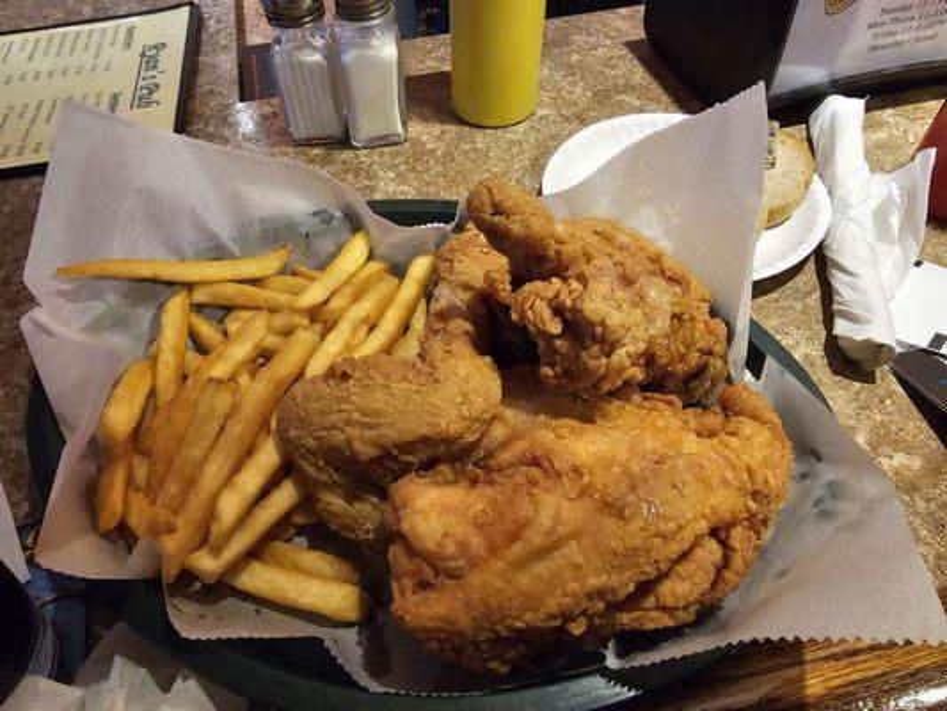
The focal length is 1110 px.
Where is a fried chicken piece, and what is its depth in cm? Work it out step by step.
Pixel: (585, 519)
Edge pixels: (393, 587), (787, 452)
Span in pixels = sqrt((787 - 393)**2 + (587 - 452)**2) = 416 px
Actual span ~ 13.0 cm
Distance = focal length * actual span / span in pixels = 1110 * 13.0 / 416 = 34.7 cm
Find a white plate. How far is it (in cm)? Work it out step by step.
Pixel: (642, 125)
Edge pixels: (567, 143), (819, 239)
Span in pixels = sqrt((819 - 567)**2 + (239 - 143)**2) = 270 px
Actual span ~ 13.7 cm
Distance = focal length * actual span / span in pixels = 1110 * 13.7 / 270 = 56.3 cm
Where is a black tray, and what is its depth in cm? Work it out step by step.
Pixel: (315, 660)
Edge pixels: (102, 596), (720, 655)
Span in pixels = sqrt((720 - 102)**2 + (655 - 596)**2) = 621 px
Actual span ~ 20.3 cm
Distance = focal length * actual span / span in pixels = 1110 * 20.3 / 621 = 36.3 cm
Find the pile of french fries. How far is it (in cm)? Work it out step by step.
Pixel: (231, 406)
Edge pixels: (192, 573), (288, 249)
Span in pixels = sqrt((288 - 192)**2 + (573 - 249)**2) = 338 px
Actual span ~ 12.2 cm
Distance = focal length * actual span / span in pixels = 1110 * 12.2 / 338 = 40.1 cm
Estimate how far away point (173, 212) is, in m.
0.465
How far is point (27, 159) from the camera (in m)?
0.603
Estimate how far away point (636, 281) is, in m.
0.386
